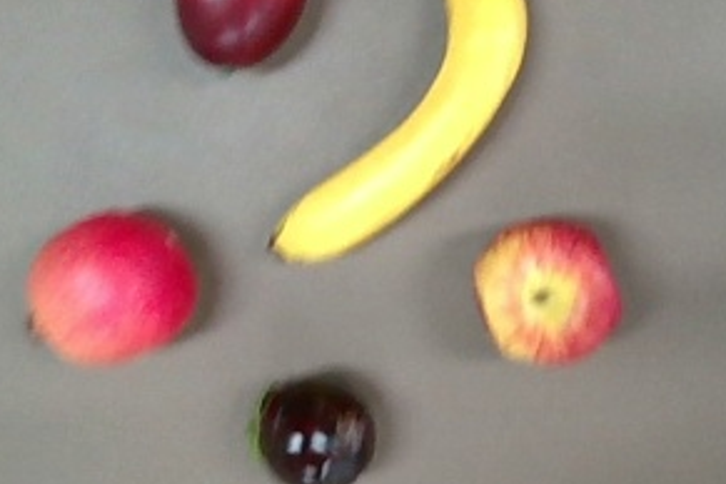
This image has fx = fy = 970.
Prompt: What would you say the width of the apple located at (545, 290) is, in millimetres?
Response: 63 mm

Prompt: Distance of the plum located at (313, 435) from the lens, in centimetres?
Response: 47.4 cm

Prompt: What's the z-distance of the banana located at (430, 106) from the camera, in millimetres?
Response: 461 mm

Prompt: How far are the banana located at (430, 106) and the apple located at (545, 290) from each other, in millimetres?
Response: 103 mm

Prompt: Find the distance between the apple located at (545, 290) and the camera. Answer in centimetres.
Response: 44.6 cm

